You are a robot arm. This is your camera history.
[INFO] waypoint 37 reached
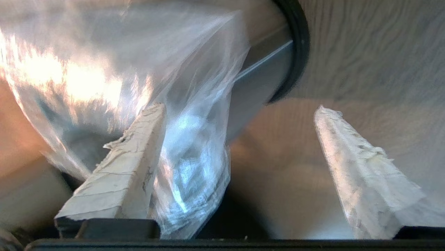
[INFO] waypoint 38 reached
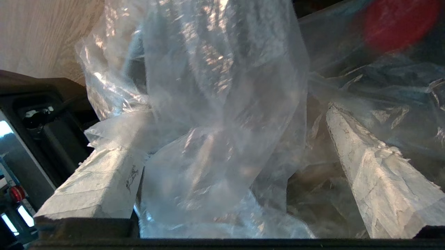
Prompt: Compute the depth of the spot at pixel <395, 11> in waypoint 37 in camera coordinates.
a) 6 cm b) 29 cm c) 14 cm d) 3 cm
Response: b

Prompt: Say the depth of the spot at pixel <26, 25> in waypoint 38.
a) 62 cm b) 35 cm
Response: a

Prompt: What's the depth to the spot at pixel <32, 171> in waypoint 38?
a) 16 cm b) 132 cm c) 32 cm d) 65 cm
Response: c

